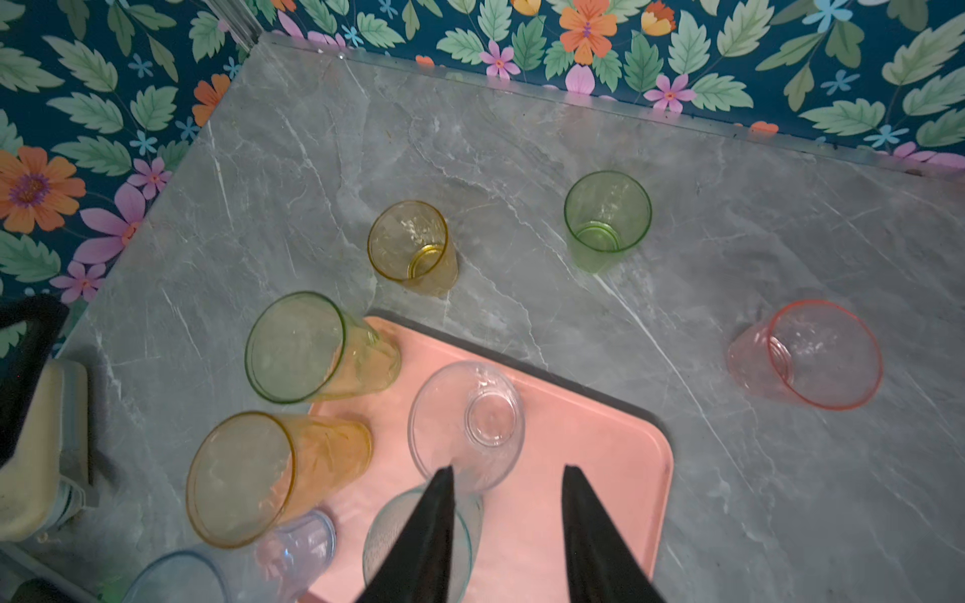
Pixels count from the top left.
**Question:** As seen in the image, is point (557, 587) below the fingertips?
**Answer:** yes

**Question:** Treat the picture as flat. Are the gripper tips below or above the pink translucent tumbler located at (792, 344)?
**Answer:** below

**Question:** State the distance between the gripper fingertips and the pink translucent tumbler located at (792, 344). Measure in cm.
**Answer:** ~40cm

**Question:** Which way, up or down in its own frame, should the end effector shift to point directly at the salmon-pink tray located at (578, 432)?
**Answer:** down

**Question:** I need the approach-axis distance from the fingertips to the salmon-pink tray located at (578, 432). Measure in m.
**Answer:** ~0.19m

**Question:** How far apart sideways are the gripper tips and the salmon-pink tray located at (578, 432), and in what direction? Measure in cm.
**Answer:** 8cm right

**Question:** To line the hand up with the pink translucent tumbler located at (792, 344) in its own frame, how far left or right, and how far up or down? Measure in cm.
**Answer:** 31cm right, then 12cm down

